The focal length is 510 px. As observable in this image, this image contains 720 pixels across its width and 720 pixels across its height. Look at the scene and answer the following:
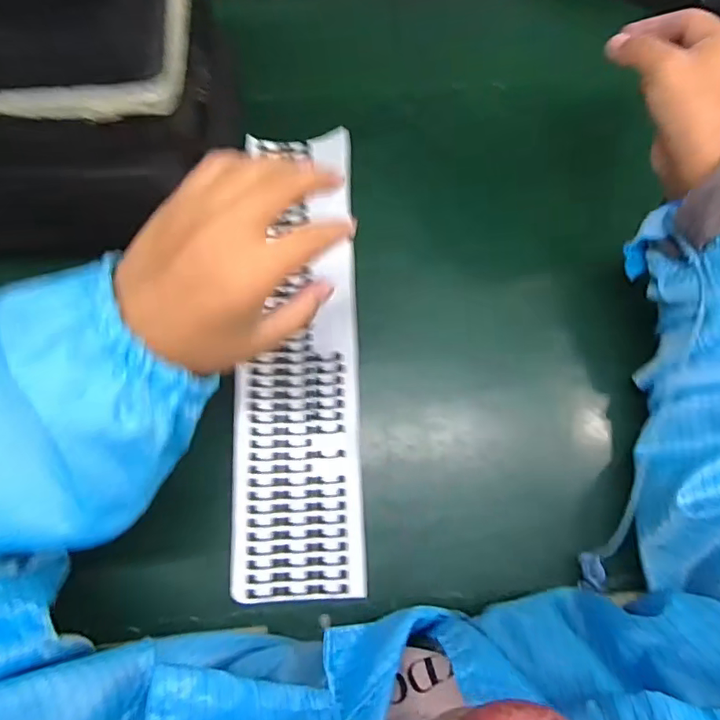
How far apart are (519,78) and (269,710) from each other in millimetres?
463

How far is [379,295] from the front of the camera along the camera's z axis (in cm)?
35.6

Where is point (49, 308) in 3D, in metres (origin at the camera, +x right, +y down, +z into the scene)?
(-0.127, -0.021, 0.210)

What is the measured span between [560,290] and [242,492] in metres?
0.25

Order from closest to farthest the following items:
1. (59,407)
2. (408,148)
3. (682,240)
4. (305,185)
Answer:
1. (59,407)
2. (305,185)
3. (682,240)
4. (408,148)

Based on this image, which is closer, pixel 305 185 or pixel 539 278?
pixel 305 185

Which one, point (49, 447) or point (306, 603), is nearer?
point (49, 447)

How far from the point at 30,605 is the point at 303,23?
0.46m

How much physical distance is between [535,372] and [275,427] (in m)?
0.18

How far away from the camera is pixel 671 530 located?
275 mm

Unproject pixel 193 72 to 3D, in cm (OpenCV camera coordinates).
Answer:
(-10.9, -18.8, 33.6)

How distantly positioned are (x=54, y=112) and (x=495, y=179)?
29.6 cm

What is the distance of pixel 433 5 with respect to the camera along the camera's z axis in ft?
1.44

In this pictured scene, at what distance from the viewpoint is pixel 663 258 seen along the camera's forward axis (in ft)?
1.00

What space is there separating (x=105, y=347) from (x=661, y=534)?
0.29 meters

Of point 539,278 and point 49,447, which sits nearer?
point 49,447

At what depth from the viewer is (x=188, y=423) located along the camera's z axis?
9.34 inches

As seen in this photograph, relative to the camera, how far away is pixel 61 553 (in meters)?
0.29

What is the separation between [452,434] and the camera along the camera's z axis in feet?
1.09

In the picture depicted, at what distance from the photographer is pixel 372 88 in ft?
1.39

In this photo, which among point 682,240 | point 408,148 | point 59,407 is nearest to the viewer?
point 59,407

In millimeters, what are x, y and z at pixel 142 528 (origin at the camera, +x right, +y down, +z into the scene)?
(-150, 116, 354)

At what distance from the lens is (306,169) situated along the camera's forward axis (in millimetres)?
239
